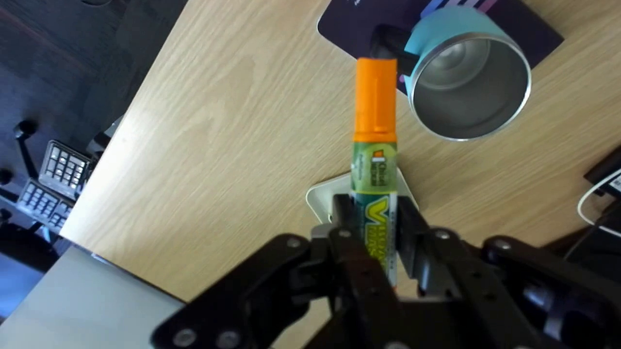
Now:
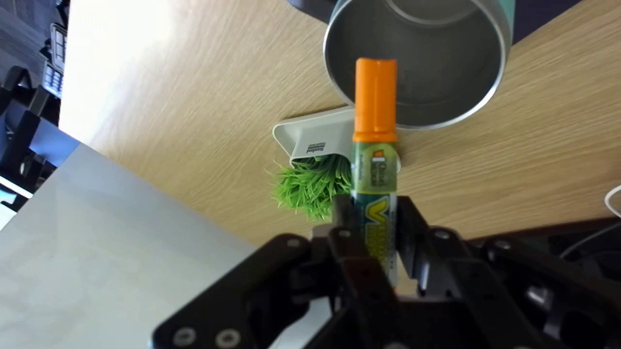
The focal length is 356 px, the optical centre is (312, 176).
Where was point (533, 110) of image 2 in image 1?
[514, 147]
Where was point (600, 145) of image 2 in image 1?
[562, 167]
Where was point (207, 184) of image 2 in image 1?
[220, 271]
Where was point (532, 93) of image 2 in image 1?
[511, 134]
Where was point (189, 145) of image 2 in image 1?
[212, 227]
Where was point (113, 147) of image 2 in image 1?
[120, 245]
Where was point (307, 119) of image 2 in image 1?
[336, 180]
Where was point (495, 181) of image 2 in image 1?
[493, 212]
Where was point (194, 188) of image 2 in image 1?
[203, 278]
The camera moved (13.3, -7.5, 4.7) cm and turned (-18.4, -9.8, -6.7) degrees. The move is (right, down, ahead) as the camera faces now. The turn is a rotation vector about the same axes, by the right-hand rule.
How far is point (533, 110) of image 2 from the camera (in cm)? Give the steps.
Match in image 1: (514, 147)
Lens distortion: small
Without the rotation = (514, 147) rotated by (18.4, 9.8, 6.7) degrees = (635, 46)
Disparity in x = 635 - 533 = 102 px
Pixels from centre = 635 - 312 = 323 px
Depth = (focal length * move right - pixels from centre * move ahead) / disparity = (356 * 13.3 - 323 * 4.7) / 102 = (4734.8 - 1518.1) / 102 = 3216.7 / 102 = 31.5 cm
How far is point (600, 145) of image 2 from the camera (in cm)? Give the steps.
Match in image 1: (562, 167)
Lens distortion: small
Without the rotation = (562, 167) rotated by (18.4, 9.8, 6.7) degrees = (691, 77)
Disparity in x = 691 - 600 = 91 px
Pixels from centre = 691 - 312 = 379 px
Depth = (focal length * move right - pixels from centre * move ahead) / disparity = (356 * 13.3 - 379 * 4.7) / 91 = (4734.8 - 1781.3) / 91 = 2953.5 / 91 = 32.5 cm
